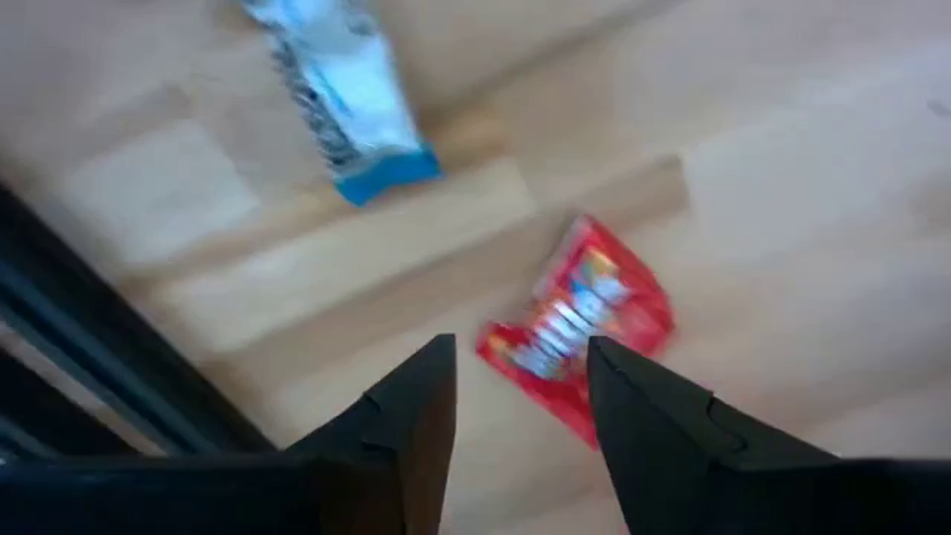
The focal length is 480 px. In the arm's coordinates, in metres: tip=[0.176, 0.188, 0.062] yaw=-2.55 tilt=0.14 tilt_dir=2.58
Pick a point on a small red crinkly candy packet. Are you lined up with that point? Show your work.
Small red crinkly candy packet: pixel (599, 296)
Where the gripper would land: (497, 233)
Error right in the picture ≈ 0.034 m
Error up in the picture ≈ -0.017 m
Picture right, in the arm's axes = (cos(yaw), sin(yaw)) = (cos(-2.55), sin(-2.55)) = (-0.830, -0.558)
Picture up, in the arm's axes = (-sin(yaw), cos(yaw)) = (0.558, -0.830)
Move = error right · picture right + error up · picture up = 0.034 · (-0.830, -0.558) + (-0.017) · (0.558, -0.830) = (-0.038, -0.005) m
New position = tip + move = (0.176, 0.188) + (-0.038, -0.005) = (0.138, 0.183) m
Distance to move = √((-0.038)² + (-0.005)²) = 0.038 m
Lined up (within 0.02 m)? 0.038 ≥ 0.02, so no
